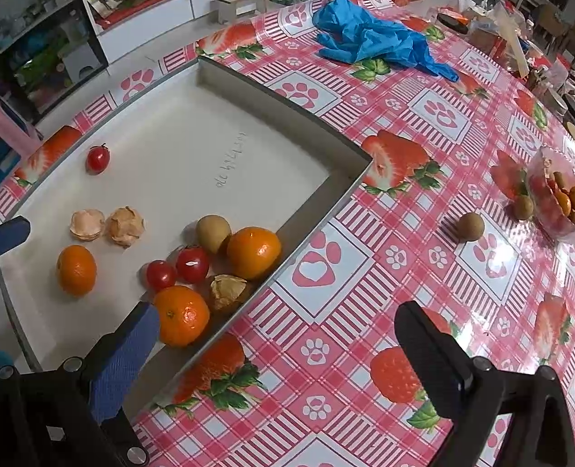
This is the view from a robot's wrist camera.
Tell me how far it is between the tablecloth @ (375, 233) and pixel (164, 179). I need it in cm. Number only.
17.9
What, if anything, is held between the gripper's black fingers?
Nothing
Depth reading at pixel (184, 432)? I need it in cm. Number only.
14.9
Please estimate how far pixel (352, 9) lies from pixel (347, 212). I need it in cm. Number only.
35.5
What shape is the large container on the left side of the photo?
Round
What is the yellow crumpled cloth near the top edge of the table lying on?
The crumpled cloth is blue, not yellow, and it lies on the patterned tablecloth.
